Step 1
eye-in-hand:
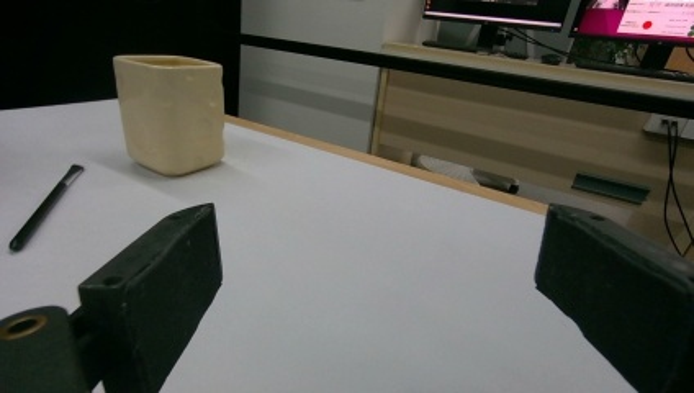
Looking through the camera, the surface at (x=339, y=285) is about 24.4 cm away.
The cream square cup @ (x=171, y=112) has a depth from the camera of 33.2 cm.
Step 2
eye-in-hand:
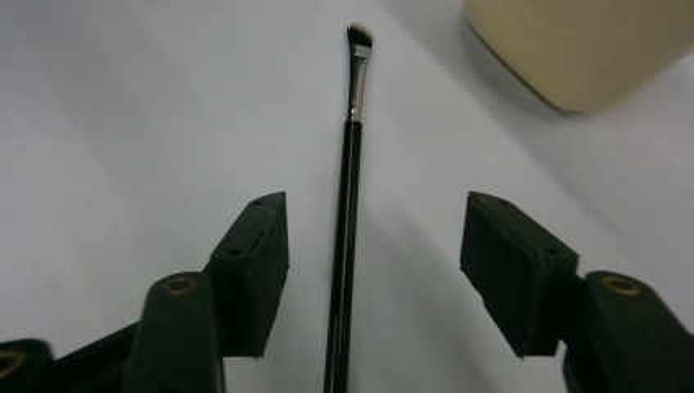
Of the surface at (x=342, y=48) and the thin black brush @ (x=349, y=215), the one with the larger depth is the surface at (x=342, y=48).
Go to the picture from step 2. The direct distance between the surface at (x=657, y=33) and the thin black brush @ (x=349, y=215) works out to 10.8 cm.
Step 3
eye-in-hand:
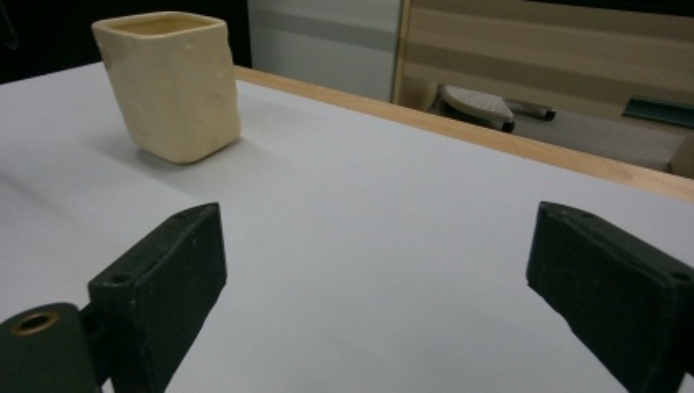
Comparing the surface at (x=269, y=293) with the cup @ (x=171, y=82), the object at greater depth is the cup @ (x=171, y=82).
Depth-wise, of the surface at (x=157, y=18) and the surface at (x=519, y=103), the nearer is the surface at (x=157, y=18).
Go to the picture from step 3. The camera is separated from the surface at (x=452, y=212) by 28.0 cm.
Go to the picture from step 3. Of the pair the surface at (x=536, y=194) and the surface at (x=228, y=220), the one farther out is the surface at (x=536, y=194).
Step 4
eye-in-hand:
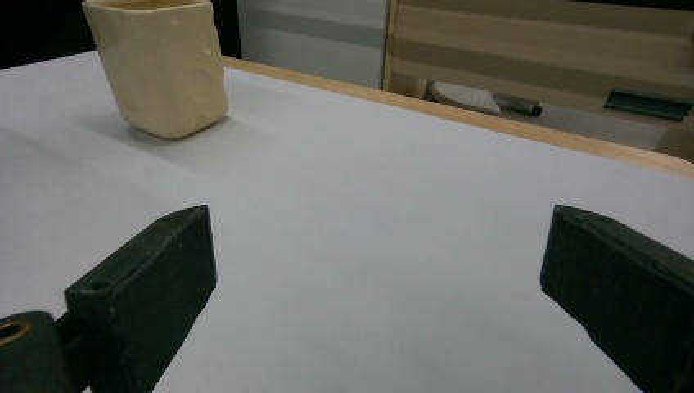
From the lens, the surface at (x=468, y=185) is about 28.9 cm away.
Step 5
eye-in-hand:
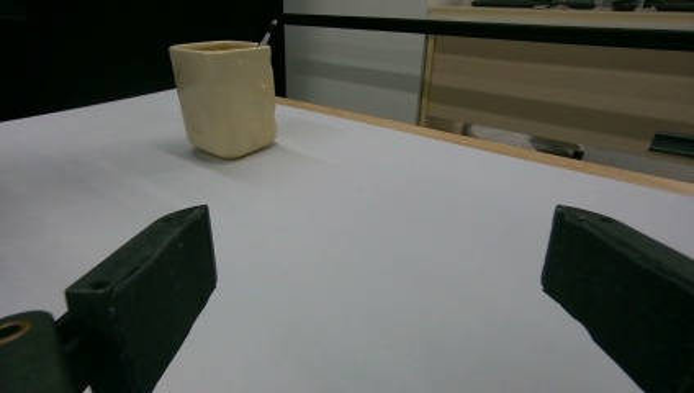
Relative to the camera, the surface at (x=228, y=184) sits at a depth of 33.4 cm.
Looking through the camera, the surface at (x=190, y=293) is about 8.1 cm away.
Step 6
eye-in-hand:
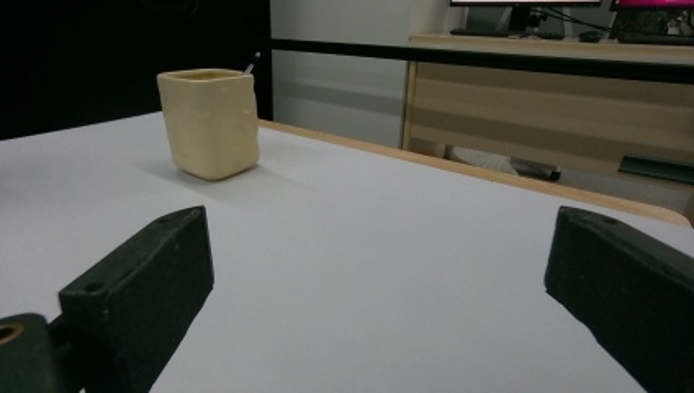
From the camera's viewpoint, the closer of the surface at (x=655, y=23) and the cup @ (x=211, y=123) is the cup @ (x=211, y=123).
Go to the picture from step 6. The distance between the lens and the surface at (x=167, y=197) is 36.1 cm.
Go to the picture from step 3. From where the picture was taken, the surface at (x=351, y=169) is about 32.4 cm away.
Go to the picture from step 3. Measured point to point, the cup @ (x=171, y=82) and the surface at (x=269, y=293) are 17.7 cm apart.
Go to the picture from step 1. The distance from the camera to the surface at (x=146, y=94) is 32.7 cm.
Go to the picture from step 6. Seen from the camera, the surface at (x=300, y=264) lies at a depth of 26.8 cm.
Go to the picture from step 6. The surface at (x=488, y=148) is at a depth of 144.8 cm.
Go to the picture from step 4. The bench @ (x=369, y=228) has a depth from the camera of 24.2 cm.
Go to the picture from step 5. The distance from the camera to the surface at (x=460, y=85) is 143.2 cm.
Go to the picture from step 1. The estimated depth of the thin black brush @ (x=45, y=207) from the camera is 28.2 cm.
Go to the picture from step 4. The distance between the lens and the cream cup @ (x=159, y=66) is 28.4 cm.
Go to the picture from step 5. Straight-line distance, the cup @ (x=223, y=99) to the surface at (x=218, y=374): 25.9 cm.
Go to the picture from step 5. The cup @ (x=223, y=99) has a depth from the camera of 34.4 cm.
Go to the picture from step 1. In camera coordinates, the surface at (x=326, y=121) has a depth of 167.0 cm.
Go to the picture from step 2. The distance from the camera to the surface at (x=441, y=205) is 13.5 cm.
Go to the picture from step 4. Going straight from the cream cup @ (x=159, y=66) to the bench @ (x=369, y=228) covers 21.3 cm.
